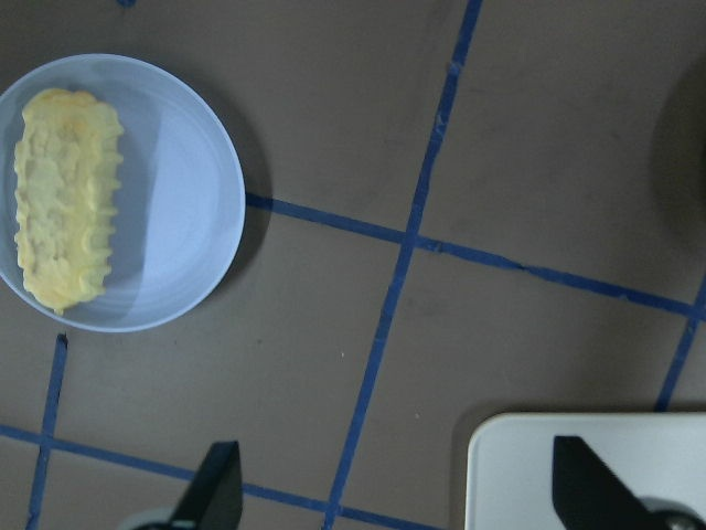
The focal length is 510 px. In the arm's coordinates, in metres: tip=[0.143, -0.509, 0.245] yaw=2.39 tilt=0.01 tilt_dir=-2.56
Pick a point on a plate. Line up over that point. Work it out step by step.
Plate: pixel (180, 199)
Where the gripper would land: (370, 308)
Offset right in the image ≈ -0.143 m
Offset up in the image ≈ 0.088 m
Image right, in the arm's axes = (cos(yaw), sin(yaw)) = (cos(2.39), sin(2.39)) = (-0.731, 0.683)
Image up, in the arm's axes = (-sin(yaw), cos(yaw)) = (-0.683, -0.731)
Move = offset right × image right + offset up × image up = -0.143 × (-0.731, 0.683) + 0.088 × (-0.683, -0.731) = (0.044, -0.162) m
Target = tip + move = (0.143, -0.509) + (0.044, -0.162) = (0.187, -0.671) m
Length of the move = √(0.044² + (-0.162)²) = 0.168 m
Lined up already (within 0.02 m)? 0.168 ≥ 0.02, so no
